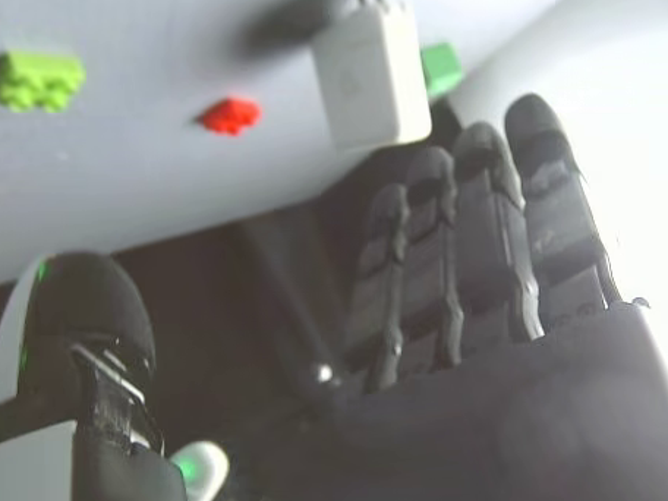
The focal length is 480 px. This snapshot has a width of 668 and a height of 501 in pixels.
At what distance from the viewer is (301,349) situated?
0.830m

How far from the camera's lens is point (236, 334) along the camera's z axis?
804 mm

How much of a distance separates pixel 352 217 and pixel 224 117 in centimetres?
47.2

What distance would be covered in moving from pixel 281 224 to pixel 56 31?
1.980ft

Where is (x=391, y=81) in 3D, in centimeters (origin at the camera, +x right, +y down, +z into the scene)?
(3.5, -9.9, 29.4)

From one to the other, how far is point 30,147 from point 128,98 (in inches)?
2.89

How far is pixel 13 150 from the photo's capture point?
34.1 centimetres

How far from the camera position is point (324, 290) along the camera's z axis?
863 mm

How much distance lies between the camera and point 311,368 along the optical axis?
2.722 feet

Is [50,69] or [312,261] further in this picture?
[312,261]

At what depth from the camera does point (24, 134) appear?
0.327 m

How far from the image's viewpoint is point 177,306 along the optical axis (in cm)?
76.8

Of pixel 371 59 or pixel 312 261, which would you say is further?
pixel 312 261

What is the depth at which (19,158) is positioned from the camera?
0.355 meters

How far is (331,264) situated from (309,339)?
14.6cm

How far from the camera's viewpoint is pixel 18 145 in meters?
0.338

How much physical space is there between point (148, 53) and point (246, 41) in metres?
0.058

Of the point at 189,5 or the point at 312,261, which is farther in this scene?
the point at 312,261

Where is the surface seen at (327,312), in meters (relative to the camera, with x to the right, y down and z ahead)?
(-0.012, 0.110, 0.856)

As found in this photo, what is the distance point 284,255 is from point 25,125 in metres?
0.536

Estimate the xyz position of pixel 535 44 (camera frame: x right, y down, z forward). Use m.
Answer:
(0.214, -0.219, 0.513)
